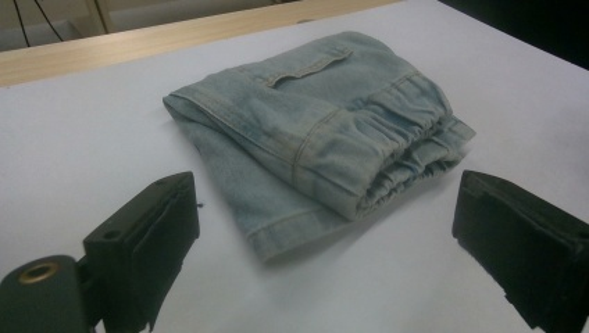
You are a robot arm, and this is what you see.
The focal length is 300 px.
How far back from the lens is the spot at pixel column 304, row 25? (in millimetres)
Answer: 381 millimetres
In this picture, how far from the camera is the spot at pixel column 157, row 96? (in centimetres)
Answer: 25.9 centimetres
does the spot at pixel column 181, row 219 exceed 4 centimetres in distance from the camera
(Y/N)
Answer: Y
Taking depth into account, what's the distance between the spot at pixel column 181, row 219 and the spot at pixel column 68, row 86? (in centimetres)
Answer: 24.7 centimetres
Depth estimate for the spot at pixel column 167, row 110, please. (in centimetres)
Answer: 23.3 centimetres
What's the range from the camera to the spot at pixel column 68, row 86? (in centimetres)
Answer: 25.2 centimetres
